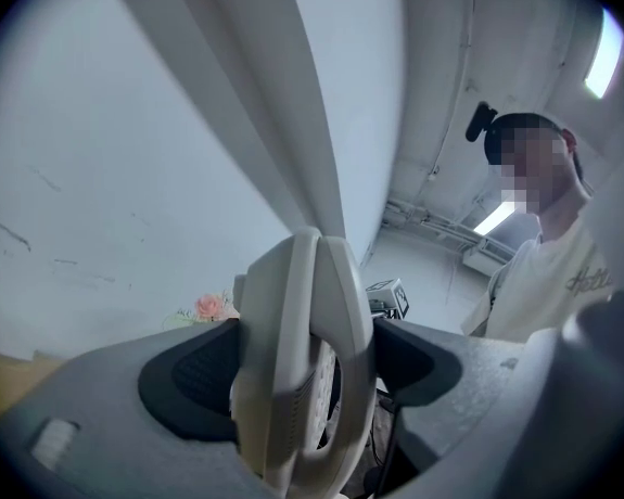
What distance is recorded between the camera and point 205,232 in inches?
13.66

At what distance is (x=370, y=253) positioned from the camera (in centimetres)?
338.9

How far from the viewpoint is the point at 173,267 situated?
0.987 ft

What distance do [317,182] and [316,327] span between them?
0.531 meters

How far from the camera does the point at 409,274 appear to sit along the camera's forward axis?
306.2 cm

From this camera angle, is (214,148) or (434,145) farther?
(434,145)

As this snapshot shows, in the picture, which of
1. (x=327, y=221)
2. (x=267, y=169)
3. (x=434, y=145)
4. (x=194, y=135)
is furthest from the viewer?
(x=434, y=145)

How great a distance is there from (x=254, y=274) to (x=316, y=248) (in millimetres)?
39

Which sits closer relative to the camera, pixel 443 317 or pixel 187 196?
pixel 187 196

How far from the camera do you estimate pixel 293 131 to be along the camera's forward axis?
370 millimetres

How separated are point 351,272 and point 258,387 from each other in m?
0.075

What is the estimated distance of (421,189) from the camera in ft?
6.987

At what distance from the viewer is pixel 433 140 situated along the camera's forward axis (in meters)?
1.396

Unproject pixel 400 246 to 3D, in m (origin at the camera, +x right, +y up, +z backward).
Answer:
(1.933, 0.048, -3.296)

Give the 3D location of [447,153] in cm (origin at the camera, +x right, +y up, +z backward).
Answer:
(160.7, 112.6, -141.8)

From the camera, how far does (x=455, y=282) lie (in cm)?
273.5

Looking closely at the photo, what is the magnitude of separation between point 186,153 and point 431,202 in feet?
9.821

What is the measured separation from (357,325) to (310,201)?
66.3cm

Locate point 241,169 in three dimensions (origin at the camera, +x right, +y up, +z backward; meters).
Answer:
(-0.175, 0.196, -0.361)

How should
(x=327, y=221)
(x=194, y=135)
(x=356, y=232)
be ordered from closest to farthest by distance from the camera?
(x=194, y=135) → (x=327, y=221) → (x=356, y=232)

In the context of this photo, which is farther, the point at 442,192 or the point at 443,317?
the point at 443,317

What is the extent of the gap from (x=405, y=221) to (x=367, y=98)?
3.109 m

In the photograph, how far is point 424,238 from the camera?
3.174 m
